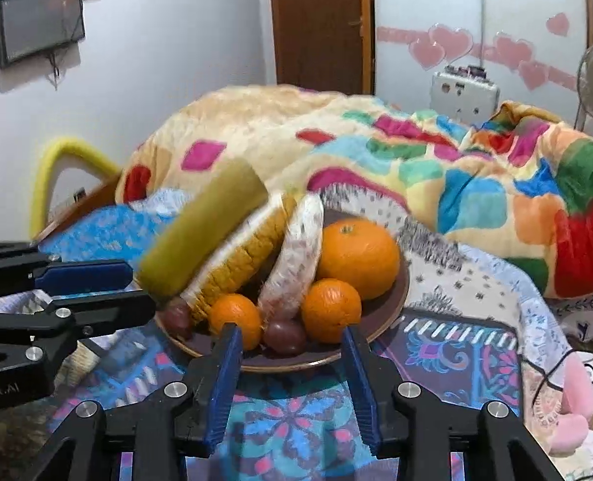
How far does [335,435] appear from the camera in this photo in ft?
0.444

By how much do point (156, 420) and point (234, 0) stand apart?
101.91 inches

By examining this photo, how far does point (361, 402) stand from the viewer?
0.262ft

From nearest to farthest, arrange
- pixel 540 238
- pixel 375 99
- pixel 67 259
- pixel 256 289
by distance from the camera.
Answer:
1. pixel 256 289
2. pixel 67 259
3. pixel 540 238
4. pixel 375 99

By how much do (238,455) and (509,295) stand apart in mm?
244

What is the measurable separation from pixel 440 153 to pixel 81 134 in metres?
1.371

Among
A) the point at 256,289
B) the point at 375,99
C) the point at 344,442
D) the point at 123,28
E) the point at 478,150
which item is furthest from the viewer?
the point at 123,28

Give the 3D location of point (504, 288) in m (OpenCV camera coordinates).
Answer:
(0.185, 0.040, 0.223)

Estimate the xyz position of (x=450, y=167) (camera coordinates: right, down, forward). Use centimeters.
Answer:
(26.2, -12.7, 46.1)

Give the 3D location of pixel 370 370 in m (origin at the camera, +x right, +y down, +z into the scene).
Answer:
(0.023, 0.040, 0.086)

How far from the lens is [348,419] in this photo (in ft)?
0.467

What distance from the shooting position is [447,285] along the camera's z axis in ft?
0.700

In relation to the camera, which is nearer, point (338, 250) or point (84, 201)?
point (338, 250)

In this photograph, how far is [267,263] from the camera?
18.8cm

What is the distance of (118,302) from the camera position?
12.3cm

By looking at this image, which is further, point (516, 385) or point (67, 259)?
point (67, 259)

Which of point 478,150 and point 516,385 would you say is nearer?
point 516,385

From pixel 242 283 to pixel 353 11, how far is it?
257.3 centimetres

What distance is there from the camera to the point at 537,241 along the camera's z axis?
1.132 ft

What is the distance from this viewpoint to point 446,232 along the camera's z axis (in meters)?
0.418

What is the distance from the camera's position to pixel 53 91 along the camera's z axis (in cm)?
84.7

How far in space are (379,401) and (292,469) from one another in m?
0.089
